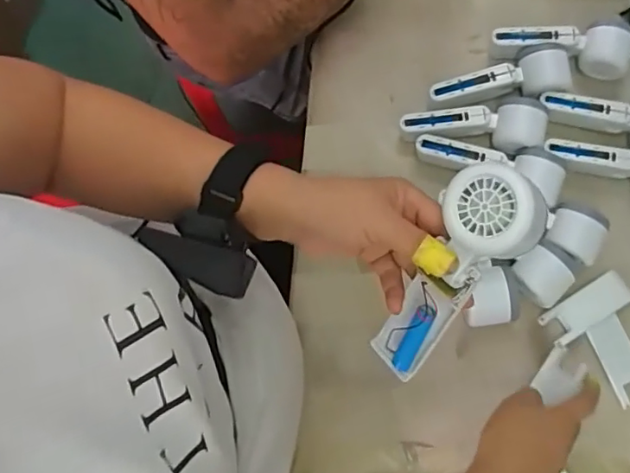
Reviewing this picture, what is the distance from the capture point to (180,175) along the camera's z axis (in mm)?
378

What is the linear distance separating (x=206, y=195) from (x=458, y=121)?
1.071 ft

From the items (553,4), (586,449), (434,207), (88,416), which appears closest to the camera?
(88,416)

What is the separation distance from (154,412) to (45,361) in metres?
0.05

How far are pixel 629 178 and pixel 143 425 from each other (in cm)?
54.1

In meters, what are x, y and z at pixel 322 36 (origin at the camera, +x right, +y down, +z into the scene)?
(0.010, -0.253, 0.665)

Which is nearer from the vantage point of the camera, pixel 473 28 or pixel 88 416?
pixel 88 416

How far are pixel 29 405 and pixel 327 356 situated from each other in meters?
0.40

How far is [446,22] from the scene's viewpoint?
25.22 inches

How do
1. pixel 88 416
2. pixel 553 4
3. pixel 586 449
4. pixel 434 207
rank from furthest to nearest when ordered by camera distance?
pixel 553 4 → pixel 586 449 → pixel 434 207 → pixel 88 416

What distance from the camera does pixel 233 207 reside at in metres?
0.36

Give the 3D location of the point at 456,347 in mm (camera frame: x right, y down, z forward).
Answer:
(155, 119, 582)

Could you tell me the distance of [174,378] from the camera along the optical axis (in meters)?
0.28

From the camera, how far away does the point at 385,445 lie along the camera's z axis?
1.926 feet

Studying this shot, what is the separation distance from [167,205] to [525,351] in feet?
1.29

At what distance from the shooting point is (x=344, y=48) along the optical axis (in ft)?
2.17

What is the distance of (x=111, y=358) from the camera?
0.26 meters

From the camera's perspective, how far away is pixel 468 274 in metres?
0.34

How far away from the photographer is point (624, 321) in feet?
1.79

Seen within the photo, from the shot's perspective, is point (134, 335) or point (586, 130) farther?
point (586, 130)

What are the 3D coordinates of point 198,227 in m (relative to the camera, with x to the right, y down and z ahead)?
(-0.071, -0.007, 0.360)

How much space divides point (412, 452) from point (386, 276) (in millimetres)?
274

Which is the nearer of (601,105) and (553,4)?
(601,105)
